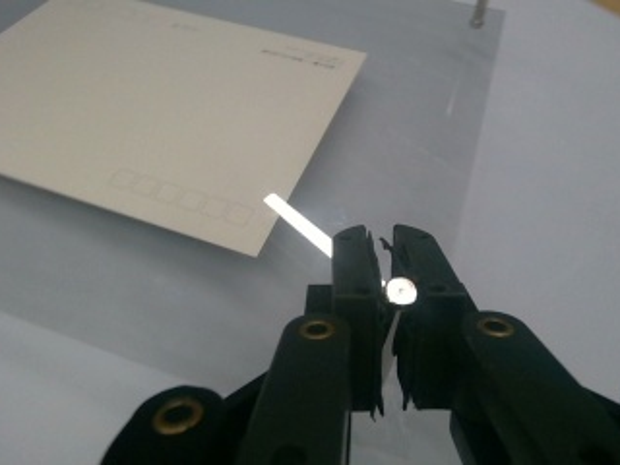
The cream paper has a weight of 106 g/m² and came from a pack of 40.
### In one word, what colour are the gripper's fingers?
Black

### What depth would a depth sensor at the camera report for the surface at column 345, row 136 in cm? No need to be exact. Answer in a sentence.
The estimated depth of the surface at column 345, row 136 from the camera is 21 centimeters.

### distance camera the surface at column 351, row 245
Answer in cm. No need to be exact. Answer in a sentence.
Relative to the camera, the surface at column 351, row 245 sits at a depth of 10 centimeters.

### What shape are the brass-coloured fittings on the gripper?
They are round, like small rings.

### the depth at the card near column 126, row 107 in cm? No need to be exact. Answer in a sentence.
The card near column 126, row 107 lies at roughly 21 centimeters from the camera.

### Please identify which of the surface at column 175, row 227 and the surface at column 372, row 349 is nearest the camera. Answer in a sentence.
Of the surface at column 175, row 227 and the surface at column 372, row 349, nearest the camera position is the surface at column 372, row 349.

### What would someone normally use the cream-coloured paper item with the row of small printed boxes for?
Sending mail

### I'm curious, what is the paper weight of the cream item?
The cream item has a paper weight of 106 g/m².

